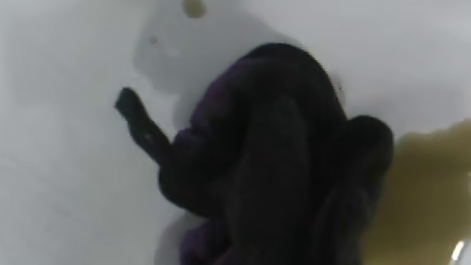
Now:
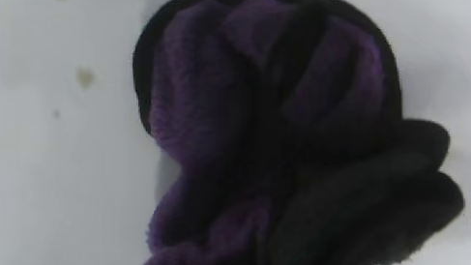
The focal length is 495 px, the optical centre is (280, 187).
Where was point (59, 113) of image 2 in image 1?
[154, 38]
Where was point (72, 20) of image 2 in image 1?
out of view
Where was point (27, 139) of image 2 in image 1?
[116, 63]
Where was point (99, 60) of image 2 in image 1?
out of view
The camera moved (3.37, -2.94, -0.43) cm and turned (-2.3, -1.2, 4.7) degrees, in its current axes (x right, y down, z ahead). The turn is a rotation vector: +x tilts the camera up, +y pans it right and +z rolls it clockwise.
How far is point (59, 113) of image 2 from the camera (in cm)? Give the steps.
Match in image 1: (154, 38)
Lens distortion: small
Corrected for the turn = (154, 38) rotated by (2.3, 1.2, -4.7) degrees = (151, 27)
Parallax in x = 151 - 59 = 92 px
Pixels from centre = 151 - 280 = -129 px
Depth = (focal length * move right - pixels from centre * move ahead) / parallax = (495 * 3.37 - (-129) * (-0.43)) / 92 = (1668.15 - 55.47) / 92 = 1612.68 / 92 = 17.5 cm
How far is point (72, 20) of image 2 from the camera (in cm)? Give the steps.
Match in image 1: out of view, so can't triangulate
Depth by eye ~ 17.2 cm
